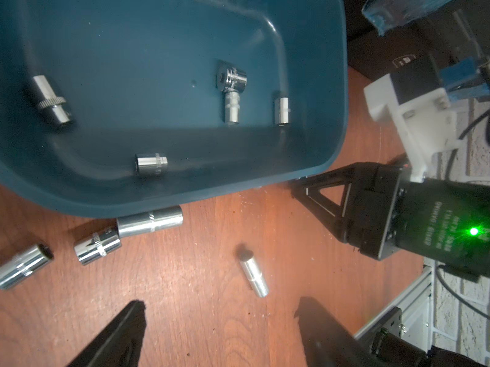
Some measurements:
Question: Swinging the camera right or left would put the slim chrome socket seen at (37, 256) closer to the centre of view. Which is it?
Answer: Left.

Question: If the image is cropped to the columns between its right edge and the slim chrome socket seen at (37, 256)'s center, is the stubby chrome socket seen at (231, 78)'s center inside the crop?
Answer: Yes.

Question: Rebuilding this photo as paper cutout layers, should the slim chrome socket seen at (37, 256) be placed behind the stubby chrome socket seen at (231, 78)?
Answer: No.

